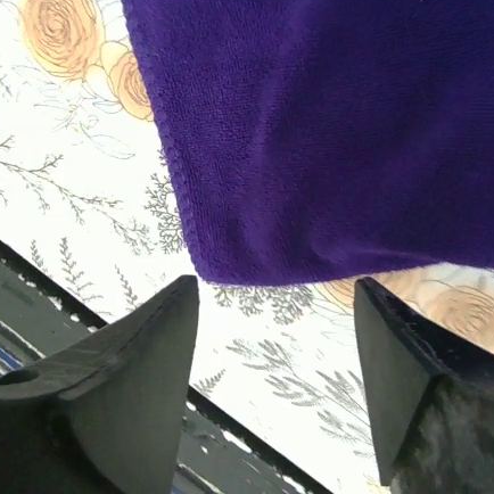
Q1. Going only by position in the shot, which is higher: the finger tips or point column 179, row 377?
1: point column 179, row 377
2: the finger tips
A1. 2

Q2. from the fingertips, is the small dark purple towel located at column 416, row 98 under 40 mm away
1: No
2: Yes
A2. 1

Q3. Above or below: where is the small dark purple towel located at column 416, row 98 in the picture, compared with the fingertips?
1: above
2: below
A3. 1

